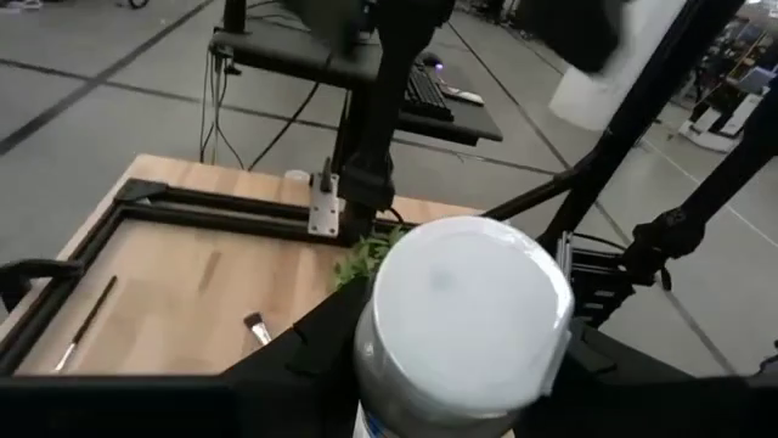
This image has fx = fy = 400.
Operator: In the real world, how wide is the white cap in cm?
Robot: 3.4
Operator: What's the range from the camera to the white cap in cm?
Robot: 6.7
